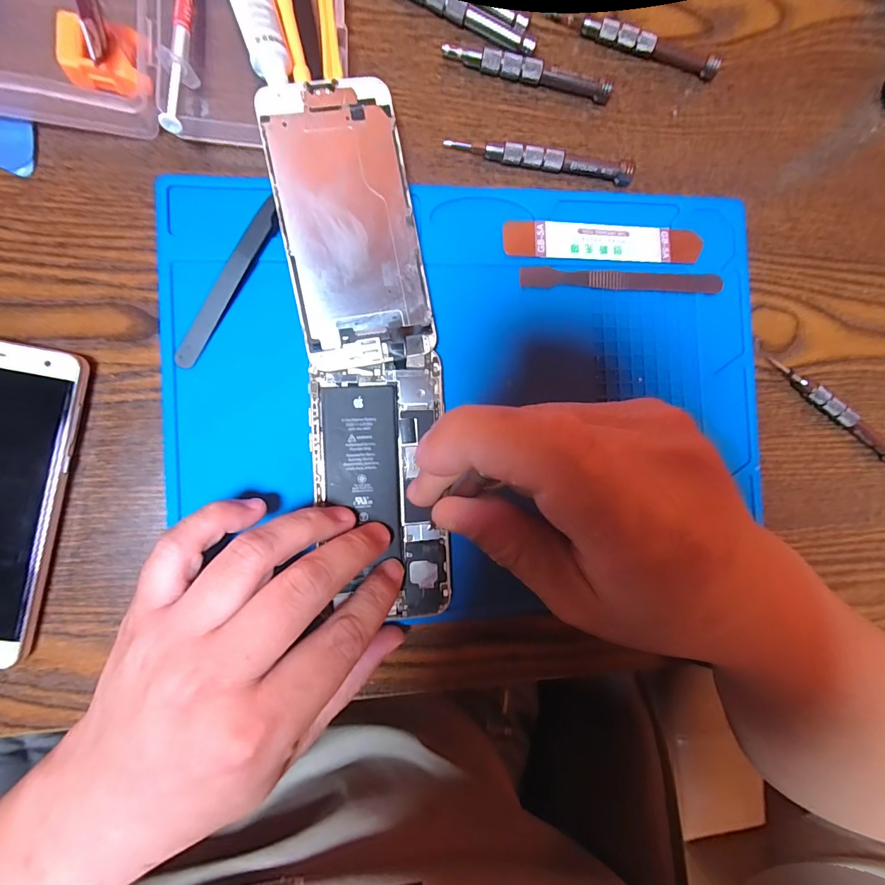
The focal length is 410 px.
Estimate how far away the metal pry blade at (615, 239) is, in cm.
23.3
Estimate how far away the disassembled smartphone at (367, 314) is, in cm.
20.7
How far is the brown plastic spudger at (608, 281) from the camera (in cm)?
23.4
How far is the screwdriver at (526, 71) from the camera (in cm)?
22.8
